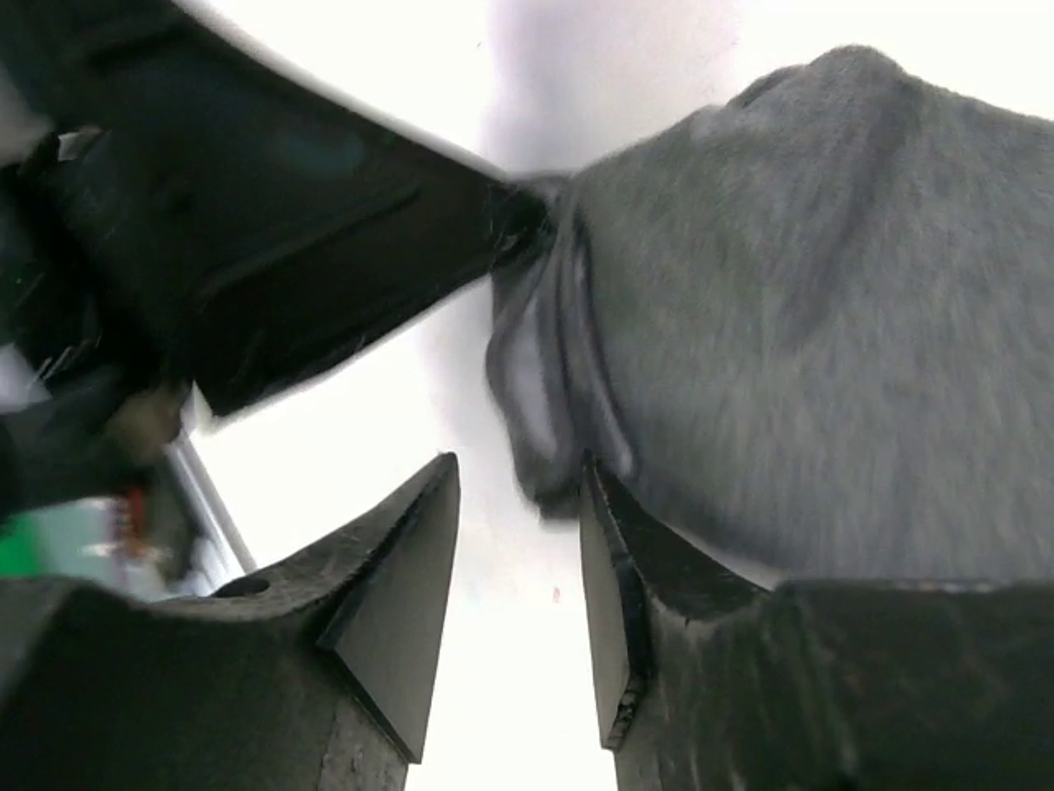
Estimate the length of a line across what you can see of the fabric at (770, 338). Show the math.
True size ≈ 10.2 cm
Edges: (770, 74), (770, 567)
Size in the image = 567 − 74 = 493 px
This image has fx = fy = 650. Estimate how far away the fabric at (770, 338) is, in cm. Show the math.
Distance = focal length × true size ÷ size in the image = 650 × 10.2 ÷ 493 = 13.4 cm
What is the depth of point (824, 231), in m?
0.125
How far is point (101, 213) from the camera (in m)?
0.095
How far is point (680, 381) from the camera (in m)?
0.147
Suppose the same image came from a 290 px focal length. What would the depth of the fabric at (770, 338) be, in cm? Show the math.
Distance = focal length × true size ÷ size in the image = 290 × 10.2 ÷ 493 = 6.0 cm
